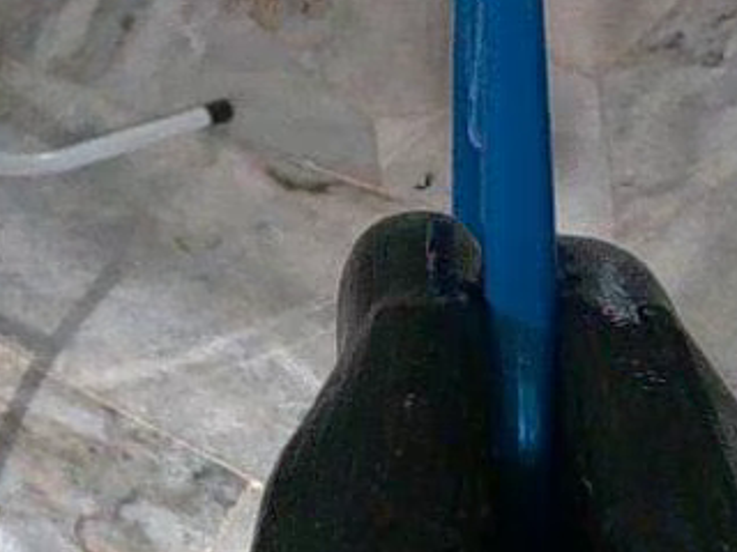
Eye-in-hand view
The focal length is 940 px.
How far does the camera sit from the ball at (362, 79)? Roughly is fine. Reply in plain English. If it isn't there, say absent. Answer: absent
Roughly how far is the spot at pixel (546, 231) from the blue bar at (503, 17) in the actual scene? Roughly is fine. Reply in plain English. If it isn't there, say absent. Answer: Close to 2 centimetres.
